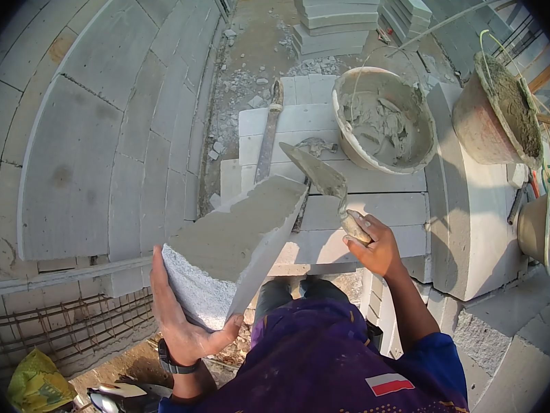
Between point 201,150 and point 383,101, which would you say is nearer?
point 383,101

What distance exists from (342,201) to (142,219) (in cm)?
87.1

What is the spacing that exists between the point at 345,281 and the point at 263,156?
1067 mm

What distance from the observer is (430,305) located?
0.492m

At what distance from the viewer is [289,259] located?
60.1cm

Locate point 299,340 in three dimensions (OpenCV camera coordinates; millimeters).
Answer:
(48, 261, 349)

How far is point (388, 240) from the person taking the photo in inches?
13.39

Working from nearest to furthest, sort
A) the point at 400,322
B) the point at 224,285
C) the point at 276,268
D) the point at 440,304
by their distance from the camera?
the point at 224,285 < the point at 400,322 < the point at 440,304 < the point at 276,268

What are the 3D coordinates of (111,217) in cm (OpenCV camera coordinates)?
(-64.5, 4.0, 65.1)

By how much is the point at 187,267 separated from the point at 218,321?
0.255 ft

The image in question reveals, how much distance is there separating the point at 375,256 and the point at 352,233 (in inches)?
2.54

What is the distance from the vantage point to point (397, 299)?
1.097 feet

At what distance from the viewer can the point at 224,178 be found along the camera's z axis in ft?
4.113

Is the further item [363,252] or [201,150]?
[201,150]

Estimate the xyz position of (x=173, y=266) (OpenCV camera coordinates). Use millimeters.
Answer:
(-115, 67, 214)

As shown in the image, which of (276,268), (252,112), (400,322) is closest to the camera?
(400,322)

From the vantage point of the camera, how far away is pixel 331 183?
40.4 cm

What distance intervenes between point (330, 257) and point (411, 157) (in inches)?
14.08

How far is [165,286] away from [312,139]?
54.0 cm

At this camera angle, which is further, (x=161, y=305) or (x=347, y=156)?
(x=347, y=156)

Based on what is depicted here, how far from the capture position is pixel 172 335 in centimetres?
20.3

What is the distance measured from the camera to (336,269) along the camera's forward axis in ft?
2.508

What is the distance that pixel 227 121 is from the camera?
4.988ft
